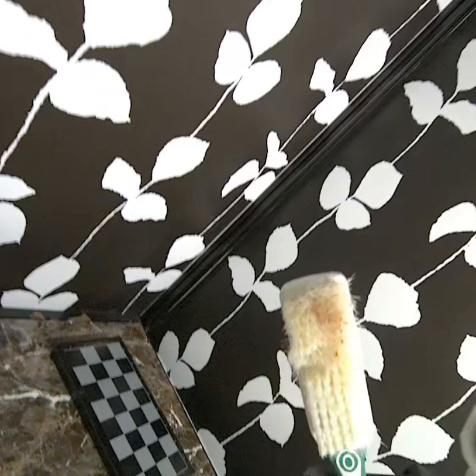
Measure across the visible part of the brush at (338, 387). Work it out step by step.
Actual span ≈ 3.0 cm
Edge pixels: (303, 394), (365, 382)
Span in pixels = sqrt((365 - 303)^2 + (394 - 382)^2) = 63 px
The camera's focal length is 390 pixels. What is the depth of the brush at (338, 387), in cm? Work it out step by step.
Distance from the camera = focal length * actual span / span in pixels = 390 * 3.0 / 63 = 18.6 cm
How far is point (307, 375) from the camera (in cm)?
18.6
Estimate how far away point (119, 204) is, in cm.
64.2
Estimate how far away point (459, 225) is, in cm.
71.2
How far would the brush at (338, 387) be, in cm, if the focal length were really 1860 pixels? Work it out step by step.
Distance from the camera = focal length * actual span / span in pixels = 1860 * 3.0 / 63 = 88.6 cm
